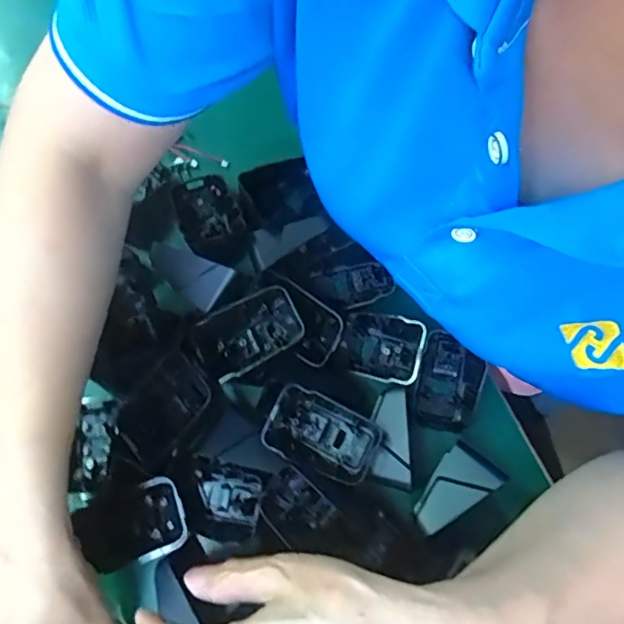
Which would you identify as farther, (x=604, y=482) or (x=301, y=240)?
(x=301, y=240)

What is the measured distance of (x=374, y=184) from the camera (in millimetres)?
261

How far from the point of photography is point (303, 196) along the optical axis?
0.42 meters

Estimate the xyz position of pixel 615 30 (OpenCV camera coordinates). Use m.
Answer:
(0.090, -0.083, 0.164)

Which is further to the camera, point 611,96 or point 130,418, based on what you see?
point 130,418

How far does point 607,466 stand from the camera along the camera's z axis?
0.32 m

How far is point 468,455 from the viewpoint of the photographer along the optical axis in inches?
14.24

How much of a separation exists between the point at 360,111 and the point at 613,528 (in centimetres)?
22.7

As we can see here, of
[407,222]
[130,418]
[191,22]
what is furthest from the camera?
[130,418]

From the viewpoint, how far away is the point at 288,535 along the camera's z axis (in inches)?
14.01

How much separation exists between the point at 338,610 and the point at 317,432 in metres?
0.15

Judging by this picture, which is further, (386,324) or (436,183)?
(386,324)

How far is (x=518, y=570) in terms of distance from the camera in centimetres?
25.5

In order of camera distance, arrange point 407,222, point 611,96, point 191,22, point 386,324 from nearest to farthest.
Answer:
point 611,96 < point 191,22 < point 407,222 < point 386,324

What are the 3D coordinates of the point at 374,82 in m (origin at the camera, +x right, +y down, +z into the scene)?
(0.025, -0.094, 0.228)

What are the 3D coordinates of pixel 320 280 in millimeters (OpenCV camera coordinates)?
(7, -24, 421)

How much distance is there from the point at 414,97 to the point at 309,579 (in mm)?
210

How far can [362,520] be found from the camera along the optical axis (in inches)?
14.83

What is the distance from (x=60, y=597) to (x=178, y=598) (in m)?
0.08

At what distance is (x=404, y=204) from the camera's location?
25.5 cm

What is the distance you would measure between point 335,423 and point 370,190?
0.17 meters

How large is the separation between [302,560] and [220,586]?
4.9cm

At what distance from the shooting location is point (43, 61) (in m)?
0.27
